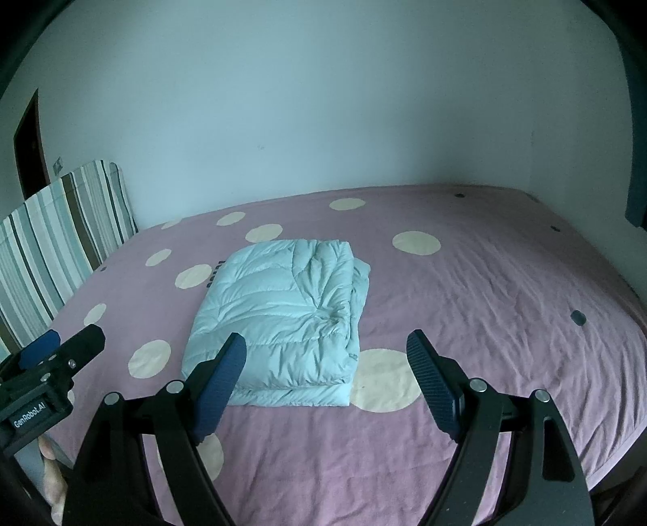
3D dist the point at (339, 247) to the purple polka-dot bedsheet at (485, 291):
10.4 in
3D dist the point at (534, 245) to the point at (244, 166):
38.9 in
3D dist the point at (492, 118) to the point at (303, 77):
29.4 in
3D dist the point at (500, 234) to the point at (132, 335):
33.9 in
